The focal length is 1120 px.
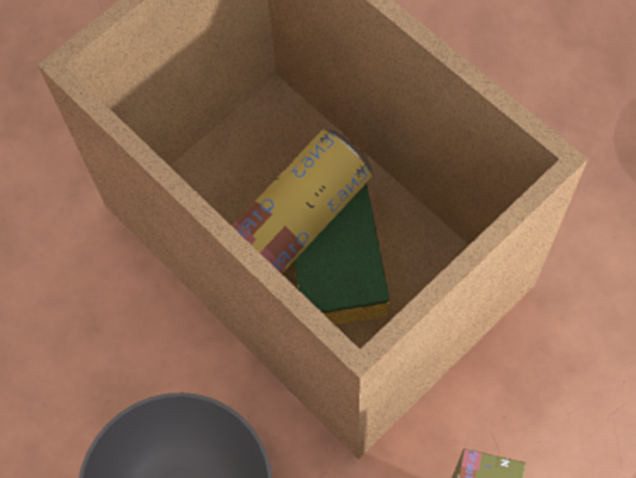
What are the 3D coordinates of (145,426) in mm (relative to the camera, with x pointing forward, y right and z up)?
(835, -129, -140)

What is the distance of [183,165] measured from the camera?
3.109 feet

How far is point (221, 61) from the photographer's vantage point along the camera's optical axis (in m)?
0.89

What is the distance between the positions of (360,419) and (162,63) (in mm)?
300

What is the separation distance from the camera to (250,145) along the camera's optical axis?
0.95 metres

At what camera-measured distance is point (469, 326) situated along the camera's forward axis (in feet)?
2.64

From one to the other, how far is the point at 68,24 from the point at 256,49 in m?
0.20

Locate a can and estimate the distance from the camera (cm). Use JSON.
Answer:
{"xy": [305, 198], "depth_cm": 84.2}

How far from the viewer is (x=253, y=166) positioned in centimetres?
94.5

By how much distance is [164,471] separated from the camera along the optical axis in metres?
0.84

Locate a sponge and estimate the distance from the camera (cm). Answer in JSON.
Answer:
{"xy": [346, 266], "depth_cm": 86.6}

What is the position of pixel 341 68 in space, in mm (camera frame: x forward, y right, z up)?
(860, 18, 131)

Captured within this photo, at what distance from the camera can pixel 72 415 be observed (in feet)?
2.85

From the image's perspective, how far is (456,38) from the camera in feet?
3.26
